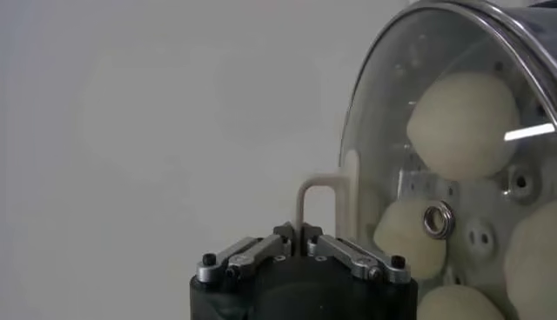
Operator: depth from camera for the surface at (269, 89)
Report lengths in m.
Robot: 0.563 m.
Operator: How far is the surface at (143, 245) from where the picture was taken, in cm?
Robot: 52.2 cm.
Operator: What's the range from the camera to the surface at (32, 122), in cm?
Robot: 51.7 cm.
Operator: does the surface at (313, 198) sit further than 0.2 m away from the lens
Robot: Yes.
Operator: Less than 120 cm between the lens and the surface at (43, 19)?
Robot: Yes.
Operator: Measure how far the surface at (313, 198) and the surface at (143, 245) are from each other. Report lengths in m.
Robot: 0.328 m.
